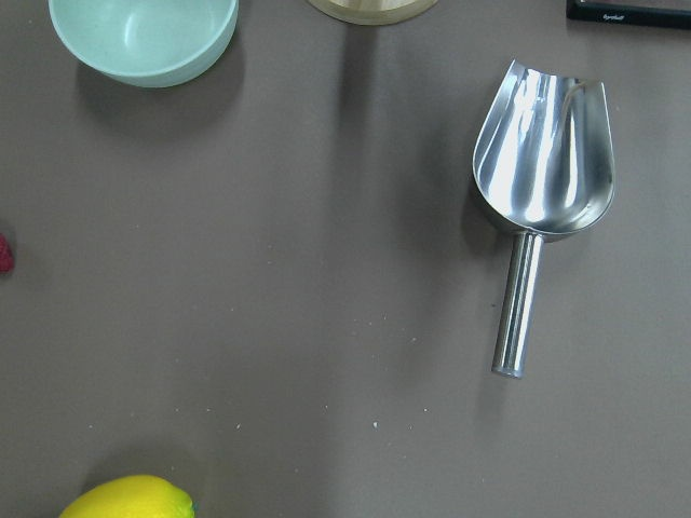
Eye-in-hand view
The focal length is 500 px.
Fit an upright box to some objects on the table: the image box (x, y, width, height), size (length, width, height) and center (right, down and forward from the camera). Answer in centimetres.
metal scoop: [473, 62, 141, 316], [22.2, 9.2, 5.7], [13.3, -3.4, 34.6] cm

